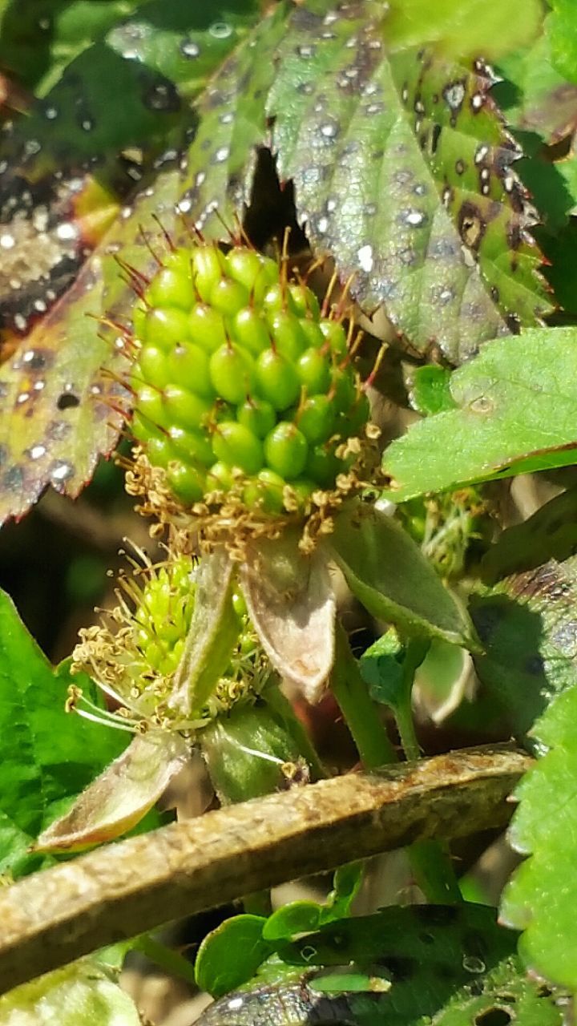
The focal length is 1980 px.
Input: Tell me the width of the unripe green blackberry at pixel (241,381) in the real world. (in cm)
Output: about 1.2 cm
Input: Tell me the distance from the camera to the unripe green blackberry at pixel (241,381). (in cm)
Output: about 10.2 cm
